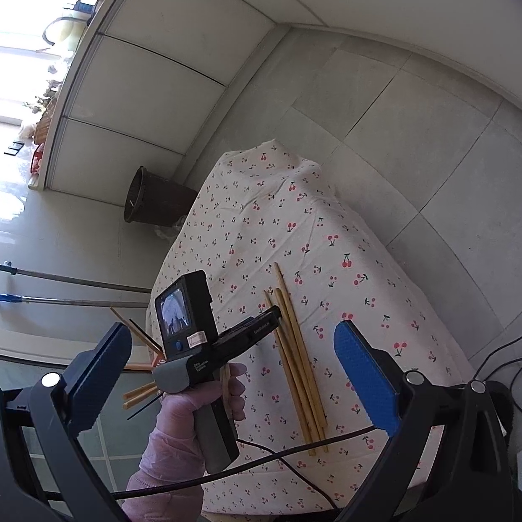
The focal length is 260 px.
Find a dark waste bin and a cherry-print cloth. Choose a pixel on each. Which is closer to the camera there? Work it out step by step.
Dark waste bin: at (155, 200), depth ≈ 105.1 cm
Cherry-print cloth: at (267, 206), depth ≈ 41.6 cm
Comparison: 41.6 < 105.1
Answer: cherry-print cloth
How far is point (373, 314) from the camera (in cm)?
24.3
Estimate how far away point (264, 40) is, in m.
0.866
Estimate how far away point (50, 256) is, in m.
0.856
